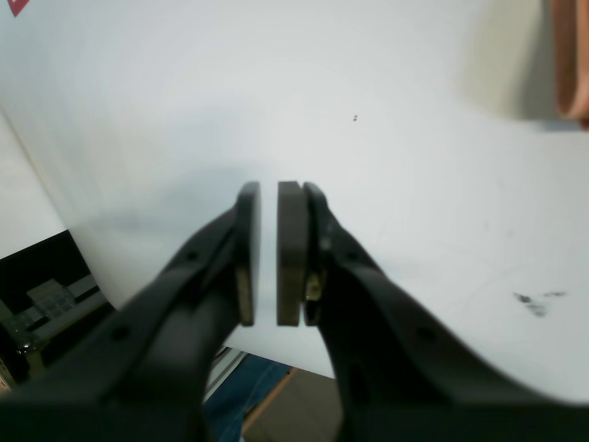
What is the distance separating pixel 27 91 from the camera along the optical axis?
0.39 meters

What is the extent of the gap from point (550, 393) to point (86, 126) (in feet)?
1.42

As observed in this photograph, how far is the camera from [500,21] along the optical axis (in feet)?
0.40

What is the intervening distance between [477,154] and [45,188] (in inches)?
21.92

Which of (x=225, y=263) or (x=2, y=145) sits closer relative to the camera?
(x=225, y=263)

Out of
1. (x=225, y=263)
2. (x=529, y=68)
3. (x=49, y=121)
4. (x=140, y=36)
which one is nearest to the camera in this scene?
(x=225, y=263)

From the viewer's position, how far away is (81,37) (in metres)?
0.28

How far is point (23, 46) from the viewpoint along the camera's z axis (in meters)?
0.35

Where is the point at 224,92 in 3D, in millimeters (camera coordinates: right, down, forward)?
(-45, -82, 213)

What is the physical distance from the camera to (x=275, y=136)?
204mm

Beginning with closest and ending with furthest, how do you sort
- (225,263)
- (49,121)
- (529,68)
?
(225,263), (529,68), (49,121)

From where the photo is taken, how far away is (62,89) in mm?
338

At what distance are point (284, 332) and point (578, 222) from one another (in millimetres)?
219

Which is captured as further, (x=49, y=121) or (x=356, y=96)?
(x=49, y=121)

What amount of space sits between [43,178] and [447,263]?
569 mm

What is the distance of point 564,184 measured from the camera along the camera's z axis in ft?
0.44

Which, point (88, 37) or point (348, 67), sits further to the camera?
point (88, 37)

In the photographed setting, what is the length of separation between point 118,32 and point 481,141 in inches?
10.39

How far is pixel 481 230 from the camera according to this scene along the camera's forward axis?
0.519 feet

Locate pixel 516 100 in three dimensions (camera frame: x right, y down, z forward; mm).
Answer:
(84, -46, 130)

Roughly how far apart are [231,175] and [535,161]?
0.583ft

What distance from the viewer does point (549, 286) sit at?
0.15m

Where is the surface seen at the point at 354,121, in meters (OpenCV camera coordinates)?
(0.030, -0.050, 0.171)
